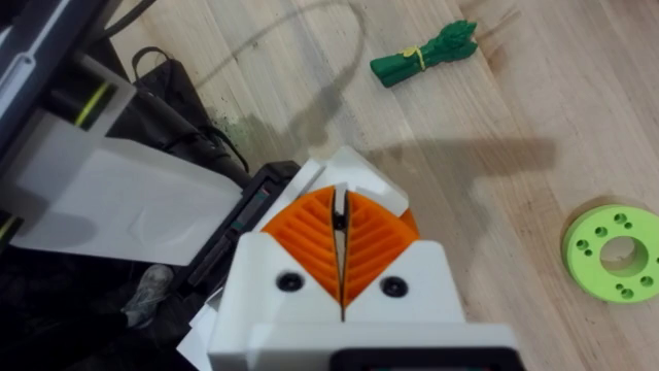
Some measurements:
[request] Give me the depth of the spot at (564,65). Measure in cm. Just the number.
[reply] 36
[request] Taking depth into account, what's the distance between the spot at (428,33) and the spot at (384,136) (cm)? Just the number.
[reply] 11
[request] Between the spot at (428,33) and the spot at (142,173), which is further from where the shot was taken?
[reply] spot at (428,33)
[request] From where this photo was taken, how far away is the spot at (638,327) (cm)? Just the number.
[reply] 37
